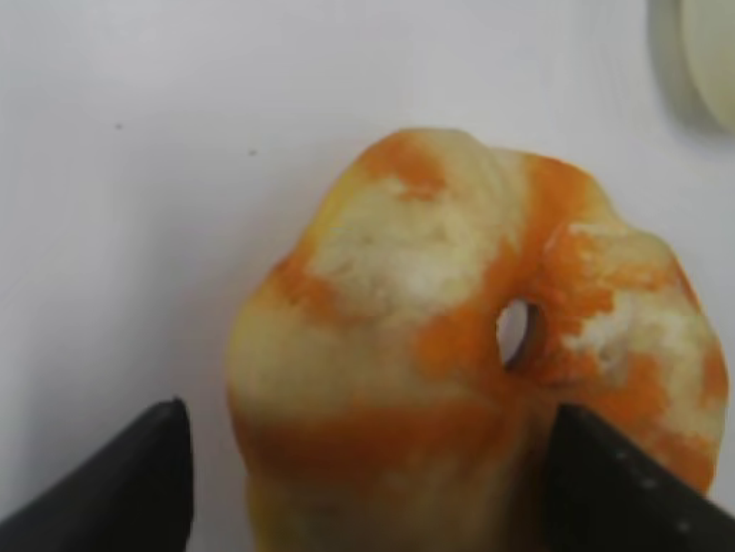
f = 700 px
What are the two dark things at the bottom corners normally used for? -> They look like gripper fingers, which are used for grasping and holding objects.
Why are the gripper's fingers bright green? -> They aren't green; the blurry fingers at the bottom of the photo are dark, nearly black.
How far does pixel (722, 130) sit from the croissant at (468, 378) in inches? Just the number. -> 3.4
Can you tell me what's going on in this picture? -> A pastry-like ring in cream and orange-brown sits on a pale surface between two dark, blurry gripper fingers, with part of a cream-coloured object at the top right.
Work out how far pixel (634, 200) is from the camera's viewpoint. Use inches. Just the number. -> 5.7
